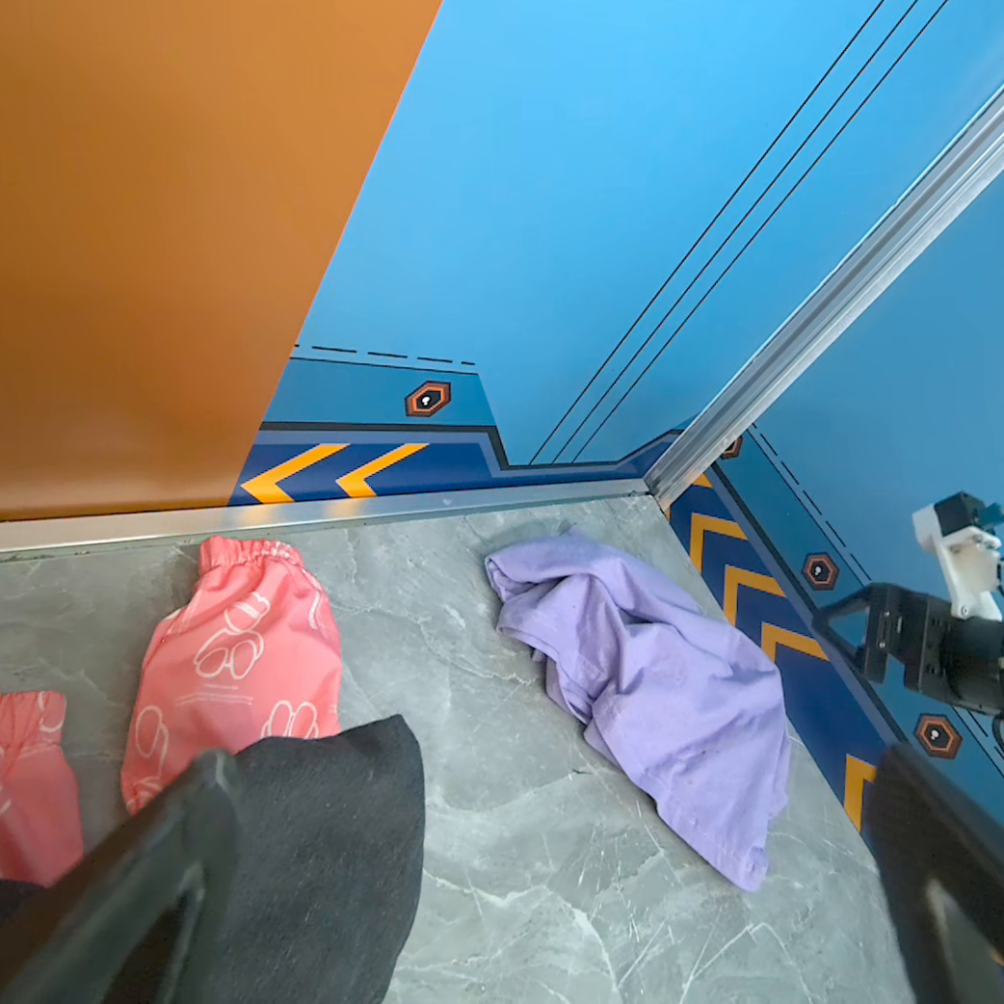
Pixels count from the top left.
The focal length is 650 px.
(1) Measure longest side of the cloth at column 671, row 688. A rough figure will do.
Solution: about 13in
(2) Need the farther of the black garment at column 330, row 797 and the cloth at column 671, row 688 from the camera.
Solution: the cloth
